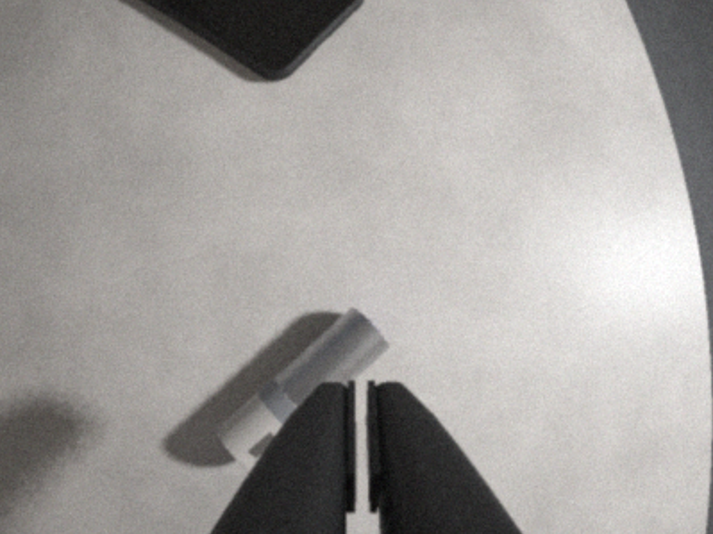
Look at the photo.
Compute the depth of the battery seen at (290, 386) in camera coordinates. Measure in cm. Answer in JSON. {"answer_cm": 16.5}
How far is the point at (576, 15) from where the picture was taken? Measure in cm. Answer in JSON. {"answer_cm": 22.2}
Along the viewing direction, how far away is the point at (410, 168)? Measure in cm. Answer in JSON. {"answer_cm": 20.0}
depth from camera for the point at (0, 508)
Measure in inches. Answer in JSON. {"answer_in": 6.3}
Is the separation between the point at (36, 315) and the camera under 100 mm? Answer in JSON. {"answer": false}
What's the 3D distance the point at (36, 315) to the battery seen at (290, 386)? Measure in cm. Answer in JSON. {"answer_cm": 11.6}
